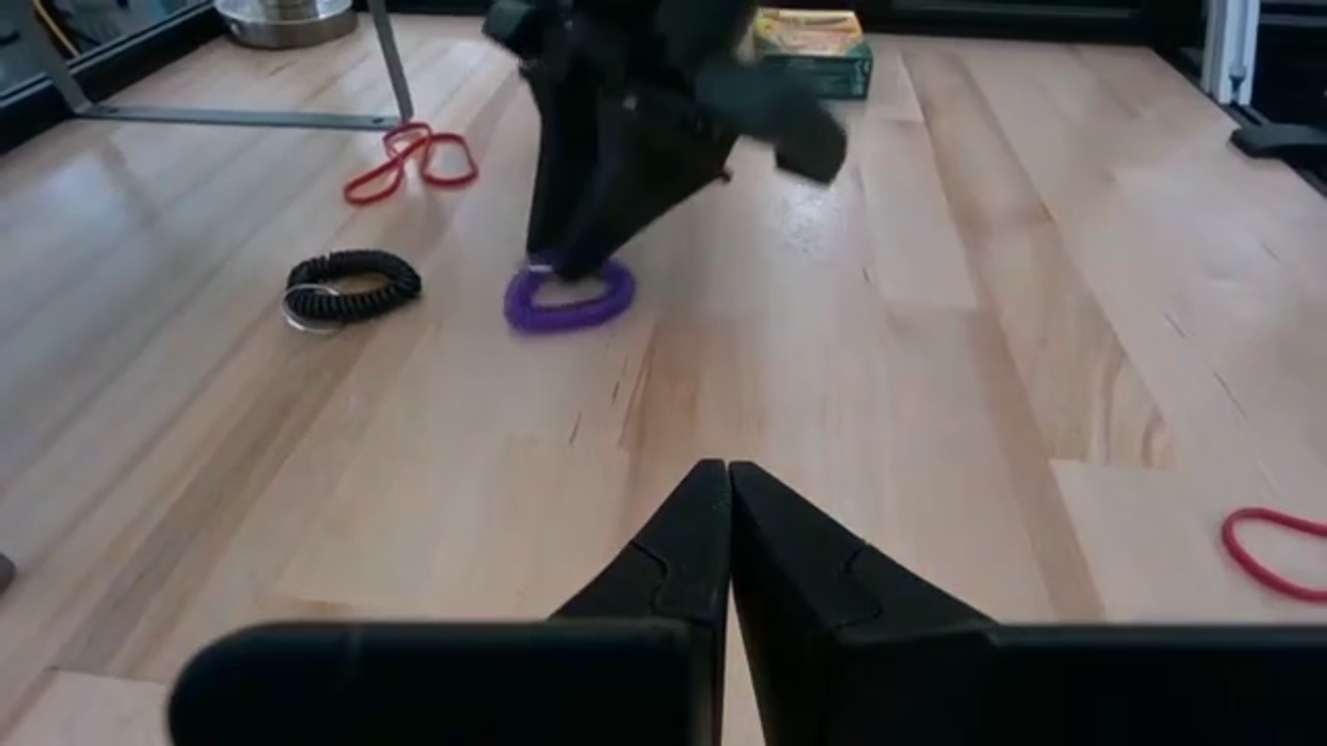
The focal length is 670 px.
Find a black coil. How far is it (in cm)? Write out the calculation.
Pixel: (320, 307)
Opposite edges: (290, 291), (420, 281)
Apparent size = sqrt((420 - 290)^2 + (291 - 281)^2) = 130 px
Real size: about 5.0 cm
Distance = focal length * real size / apparent size = 670 * 5.0 / 130 = 25.8 cm
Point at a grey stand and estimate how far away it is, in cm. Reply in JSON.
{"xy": [86, 106], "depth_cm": 41.4}
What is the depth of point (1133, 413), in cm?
23.8
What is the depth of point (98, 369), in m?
0.25
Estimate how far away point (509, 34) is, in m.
0.29
